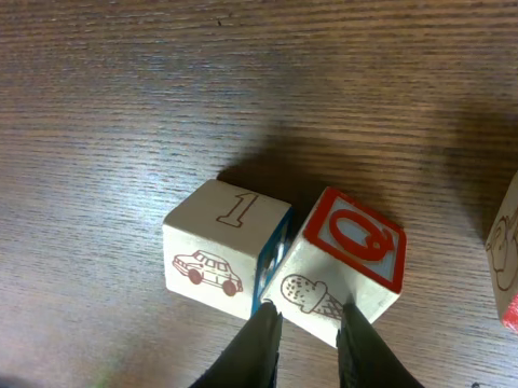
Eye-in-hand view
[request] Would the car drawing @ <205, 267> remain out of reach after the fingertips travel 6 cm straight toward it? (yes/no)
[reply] no
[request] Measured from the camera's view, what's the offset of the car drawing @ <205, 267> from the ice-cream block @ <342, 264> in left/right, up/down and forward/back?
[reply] left by 3.9 cm, down by 0.4 cm, forward by 1.5 cm
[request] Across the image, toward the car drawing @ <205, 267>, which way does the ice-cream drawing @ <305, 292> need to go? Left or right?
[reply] left
